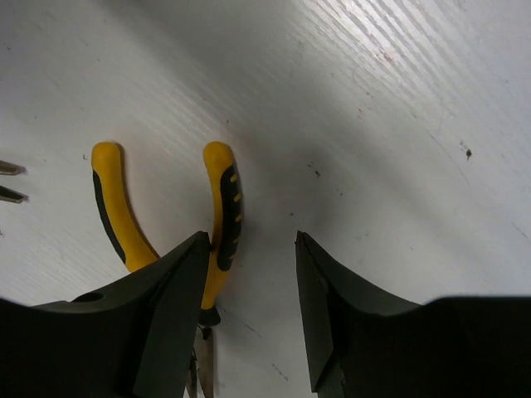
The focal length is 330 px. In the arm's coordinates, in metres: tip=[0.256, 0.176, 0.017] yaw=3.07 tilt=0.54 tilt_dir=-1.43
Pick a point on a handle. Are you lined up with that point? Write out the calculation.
Handle: pixel (218, 157)
Where the gripper would land: (254, 232)
Gap right in the image: about -0.013 m
Gap up in the image: about 0.039 m
Image right, in the arm's axes = (cos(yaw), sin(yaw)) = (cos(3.07), sin(3.07)) = (-0.997, 0.072)
Image up, in the arm's axes = (-sin(yaw), cos(yaw)) = (-0.072, -0.997)
Move = gap right * image right + gap up * image up = -0.013 * (-0.997, 0.072) + 0.039 * (-0.072, -0.997) = (0.010, -0.040) m
Goal = tip + move = (0.256, 0.176) + (0.010, -0.040) = (0.266, 0.136) m
Distance to move = sqrt(0.010^2 + (-0.040)^2) = 0.041 m
Lined up (within 0.02 m)? 0.041 >= 0.02, so no
